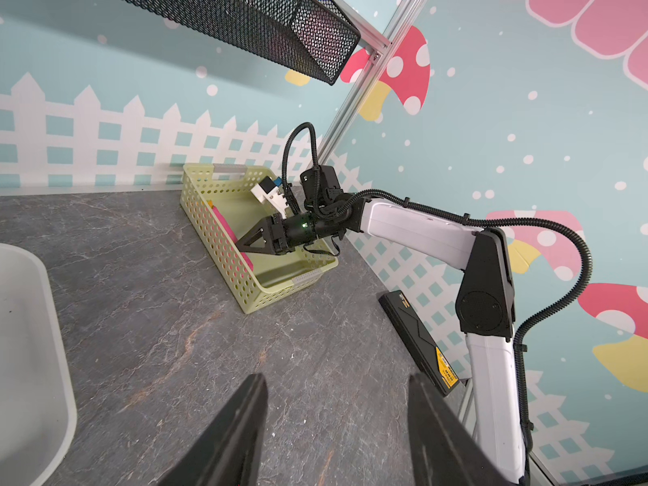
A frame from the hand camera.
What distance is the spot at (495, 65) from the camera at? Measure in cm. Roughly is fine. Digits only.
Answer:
56
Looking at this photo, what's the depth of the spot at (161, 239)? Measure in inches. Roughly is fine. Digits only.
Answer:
19
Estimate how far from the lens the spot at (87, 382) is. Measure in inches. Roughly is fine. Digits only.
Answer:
13
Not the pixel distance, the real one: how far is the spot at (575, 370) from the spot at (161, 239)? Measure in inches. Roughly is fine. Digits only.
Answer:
34
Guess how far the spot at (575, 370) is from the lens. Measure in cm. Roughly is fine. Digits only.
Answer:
57
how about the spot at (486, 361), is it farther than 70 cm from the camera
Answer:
no
